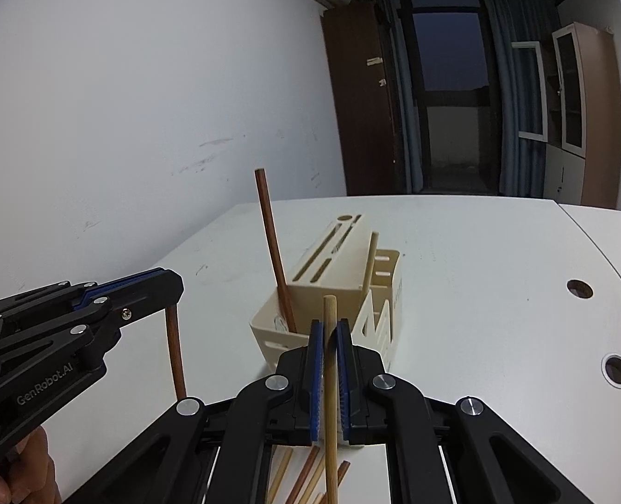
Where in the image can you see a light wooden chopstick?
[331,429]

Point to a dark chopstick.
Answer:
(273, 249)

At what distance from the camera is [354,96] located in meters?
2.06

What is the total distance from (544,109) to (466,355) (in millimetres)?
2915

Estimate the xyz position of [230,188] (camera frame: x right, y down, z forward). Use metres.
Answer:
(-0.347, -0.275, 1.187)

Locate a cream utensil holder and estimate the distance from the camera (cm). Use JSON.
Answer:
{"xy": [310, 303], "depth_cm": 23.9}

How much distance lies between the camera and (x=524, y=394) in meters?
0.23

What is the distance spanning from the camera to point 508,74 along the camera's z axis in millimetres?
1958

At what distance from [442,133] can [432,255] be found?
298.6 centimetres

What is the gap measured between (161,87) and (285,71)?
37.10 inches

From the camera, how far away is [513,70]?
6.196ft

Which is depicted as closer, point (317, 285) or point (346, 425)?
point (346, 425)

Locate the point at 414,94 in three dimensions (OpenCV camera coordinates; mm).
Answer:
(1164, -1817, 2755)

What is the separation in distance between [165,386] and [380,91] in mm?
2288

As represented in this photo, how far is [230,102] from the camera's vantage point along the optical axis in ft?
3.67

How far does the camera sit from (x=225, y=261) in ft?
2.29

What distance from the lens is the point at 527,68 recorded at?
1784 mm

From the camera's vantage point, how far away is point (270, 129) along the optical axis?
1.41 metres

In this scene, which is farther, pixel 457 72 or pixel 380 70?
pixel 457 72

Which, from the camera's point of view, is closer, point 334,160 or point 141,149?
point 141,149
